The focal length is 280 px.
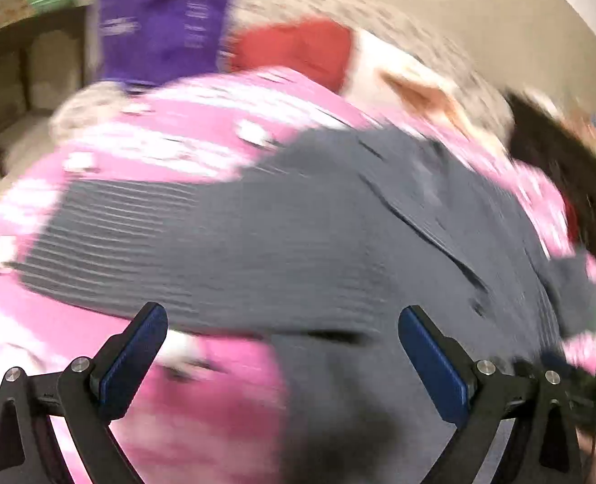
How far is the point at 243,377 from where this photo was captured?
0.163 metres

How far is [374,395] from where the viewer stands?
16.5cm

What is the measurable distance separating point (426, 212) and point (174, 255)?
11.05 inches

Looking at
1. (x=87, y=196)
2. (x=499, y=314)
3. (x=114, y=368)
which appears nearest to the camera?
(x=114, y=368)

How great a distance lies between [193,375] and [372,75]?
2.864 feet

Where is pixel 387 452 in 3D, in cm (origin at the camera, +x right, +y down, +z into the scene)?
(5.8, 13.2, 13.1)

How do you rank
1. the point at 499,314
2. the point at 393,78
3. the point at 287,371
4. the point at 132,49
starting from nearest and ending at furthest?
the point at 287,371
the point at 499,314
the point at 132,49
the point at 393,78

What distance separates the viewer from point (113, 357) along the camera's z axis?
0.066 m

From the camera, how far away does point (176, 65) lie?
1.553ft

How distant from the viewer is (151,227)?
7.67 inches

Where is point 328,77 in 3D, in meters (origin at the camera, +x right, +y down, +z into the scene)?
(0.101, -0.509, 0.755)

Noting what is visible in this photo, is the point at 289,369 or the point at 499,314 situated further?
the point at 499,314

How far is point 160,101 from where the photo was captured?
12.94 inches

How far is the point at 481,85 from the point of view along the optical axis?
82.1 centimetres

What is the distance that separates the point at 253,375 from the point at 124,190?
0.608 feet

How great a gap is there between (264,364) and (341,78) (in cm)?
85.8

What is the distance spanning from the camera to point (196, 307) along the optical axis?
163mm

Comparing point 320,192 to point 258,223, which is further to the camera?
point 320,192

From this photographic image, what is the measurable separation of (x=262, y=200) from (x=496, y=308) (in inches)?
10.93

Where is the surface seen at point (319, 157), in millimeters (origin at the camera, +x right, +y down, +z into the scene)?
(24, -92, 296)

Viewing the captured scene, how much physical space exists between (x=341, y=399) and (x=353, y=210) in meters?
0.153

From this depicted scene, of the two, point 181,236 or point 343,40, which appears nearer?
point 181,236

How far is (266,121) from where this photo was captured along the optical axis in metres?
0.339
